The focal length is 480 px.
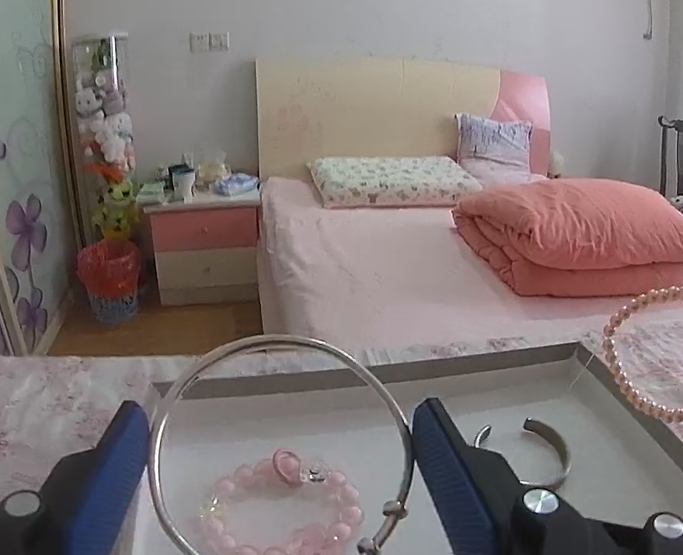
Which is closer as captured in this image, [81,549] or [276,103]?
[81,549]

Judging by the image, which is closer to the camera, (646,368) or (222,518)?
(222,518)

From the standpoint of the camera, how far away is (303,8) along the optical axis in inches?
75.14

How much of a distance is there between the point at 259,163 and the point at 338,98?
46.1 cm

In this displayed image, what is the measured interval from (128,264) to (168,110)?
740 mm

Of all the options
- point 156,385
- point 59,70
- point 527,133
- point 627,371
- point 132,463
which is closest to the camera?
point 132,463

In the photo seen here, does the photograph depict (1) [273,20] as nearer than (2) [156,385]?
No

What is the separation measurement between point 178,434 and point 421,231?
1.39 meters

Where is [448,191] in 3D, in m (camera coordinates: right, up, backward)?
(0.420, 0.332, -1.810)

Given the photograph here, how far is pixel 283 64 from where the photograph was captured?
6.367 feet

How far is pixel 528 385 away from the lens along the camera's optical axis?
0.34 m

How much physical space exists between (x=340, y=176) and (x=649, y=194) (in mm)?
1138

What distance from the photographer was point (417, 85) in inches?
82.30

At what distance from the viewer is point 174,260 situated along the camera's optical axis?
6.135ft

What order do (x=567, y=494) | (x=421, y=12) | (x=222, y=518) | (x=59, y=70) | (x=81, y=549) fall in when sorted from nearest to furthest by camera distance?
1. (x=81, y=549)
2. (x=222, y=518)
3. (x=567, y=494)
4. (x=59, y=70)
5. (x=421, y=12)

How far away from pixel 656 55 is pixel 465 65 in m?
1.52

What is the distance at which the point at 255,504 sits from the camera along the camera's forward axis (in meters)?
0.24

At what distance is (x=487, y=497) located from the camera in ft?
0.26

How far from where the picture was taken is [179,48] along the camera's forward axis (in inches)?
73.38

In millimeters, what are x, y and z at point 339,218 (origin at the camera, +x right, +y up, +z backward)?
(-7, 206, -1653)

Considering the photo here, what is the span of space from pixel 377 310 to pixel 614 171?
7.627 ft

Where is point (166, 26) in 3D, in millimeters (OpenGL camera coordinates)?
(-741, 1127, -1806)

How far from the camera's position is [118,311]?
1788 millimetres
